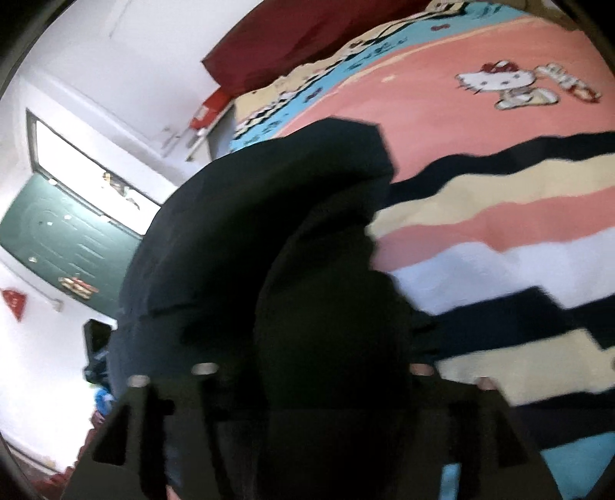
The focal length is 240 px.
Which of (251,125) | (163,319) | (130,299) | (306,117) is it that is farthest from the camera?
(251,125)

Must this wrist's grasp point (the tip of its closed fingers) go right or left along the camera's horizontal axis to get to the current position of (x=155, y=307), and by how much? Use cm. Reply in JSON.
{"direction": "left", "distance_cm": 9.7}

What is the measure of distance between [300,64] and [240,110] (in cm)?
45.0

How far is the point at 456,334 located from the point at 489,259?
63mm

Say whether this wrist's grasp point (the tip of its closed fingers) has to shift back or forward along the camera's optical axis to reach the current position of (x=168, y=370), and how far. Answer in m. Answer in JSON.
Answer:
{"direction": "back", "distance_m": 0.027}

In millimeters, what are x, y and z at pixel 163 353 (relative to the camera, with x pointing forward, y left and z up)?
(106, 83, -51)

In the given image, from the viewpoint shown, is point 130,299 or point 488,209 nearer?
point 130,299

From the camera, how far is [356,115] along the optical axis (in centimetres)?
40.9

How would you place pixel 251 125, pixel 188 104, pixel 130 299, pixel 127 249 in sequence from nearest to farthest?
pixel 130 299 < pixel 251 125 < pixel 188 104 < pixel 127 249

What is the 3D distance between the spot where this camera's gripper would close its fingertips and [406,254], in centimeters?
12.1

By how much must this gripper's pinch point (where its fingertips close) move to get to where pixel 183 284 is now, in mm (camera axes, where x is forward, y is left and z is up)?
(-11, 74, 24)

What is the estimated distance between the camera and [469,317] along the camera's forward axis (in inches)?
5.58

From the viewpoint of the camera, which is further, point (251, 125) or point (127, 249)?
point (127, 249)

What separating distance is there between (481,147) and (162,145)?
1468 millimetres

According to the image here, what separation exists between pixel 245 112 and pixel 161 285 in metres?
1.363

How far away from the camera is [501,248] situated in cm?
14.1

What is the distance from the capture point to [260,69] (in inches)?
38.96

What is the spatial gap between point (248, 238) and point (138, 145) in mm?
1397

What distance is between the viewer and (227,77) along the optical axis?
1049mm

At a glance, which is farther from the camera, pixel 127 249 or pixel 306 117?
pixel 127 249

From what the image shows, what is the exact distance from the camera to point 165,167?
3.546 ft

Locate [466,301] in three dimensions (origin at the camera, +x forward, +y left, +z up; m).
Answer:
(0.149, -0.115, -0.030)

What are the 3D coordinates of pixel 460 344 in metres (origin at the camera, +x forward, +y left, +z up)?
(0.139, -0.106, -0.059)

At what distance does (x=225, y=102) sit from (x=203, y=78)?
32.3 centimetres

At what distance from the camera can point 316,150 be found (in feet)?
0.428

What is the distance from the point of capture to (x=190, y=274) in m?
0.120

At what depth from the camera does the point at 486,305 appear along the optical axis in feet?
0.444
